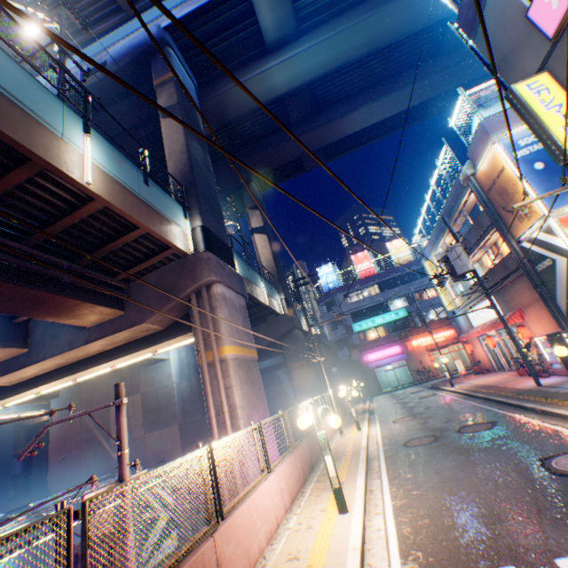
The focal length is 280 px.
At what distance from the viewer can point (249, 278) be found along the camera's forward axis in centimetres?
1956

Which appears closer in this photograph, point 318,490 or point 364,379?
point 318,490

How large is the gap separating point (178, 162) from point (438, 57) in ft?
82.6

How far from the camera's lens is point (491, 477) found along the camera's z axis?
21.4ft

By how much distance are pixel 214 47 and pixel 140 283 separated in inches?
718

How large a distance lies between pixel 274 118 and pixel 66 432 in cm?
3071

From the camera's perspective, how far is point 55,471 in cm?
2267

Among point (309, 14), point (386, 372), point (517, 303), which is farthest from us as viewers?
point (386, 372)

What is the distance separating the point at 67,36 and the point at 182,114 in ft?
27.9

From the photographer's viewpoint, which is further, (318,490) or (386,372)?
(386,372)

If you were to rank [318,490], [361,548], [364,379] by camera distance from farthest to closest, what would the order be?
1. [364,379]
2. [318,490]
3. [361,548]

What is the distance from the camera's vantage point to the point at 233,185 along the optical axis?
99.1 ft

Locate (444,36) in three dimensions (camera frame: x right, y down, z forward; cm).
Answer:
(1299, -2004, 2303)

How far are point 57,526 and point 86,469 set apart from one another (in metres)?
26.2

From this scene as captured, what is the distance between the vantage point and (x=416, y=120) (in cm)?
3100

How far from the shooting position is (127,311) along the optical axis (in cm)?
1230

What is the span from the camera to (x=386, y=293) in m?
41.3

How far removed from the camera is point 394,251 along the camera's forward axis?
4459 centimetres

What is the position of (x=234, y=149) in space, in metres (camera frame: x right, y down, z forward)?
(-4.86, -13.26, 28.02)

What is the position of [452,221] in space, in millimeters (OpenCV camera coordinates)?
(12862, -4785, 21719)

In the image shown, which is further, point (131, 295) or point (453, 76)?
point (453, 76)

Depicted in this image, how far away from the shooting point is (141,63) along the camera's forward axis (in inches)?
714

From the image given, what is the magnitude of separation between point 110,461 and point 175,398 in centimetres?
688
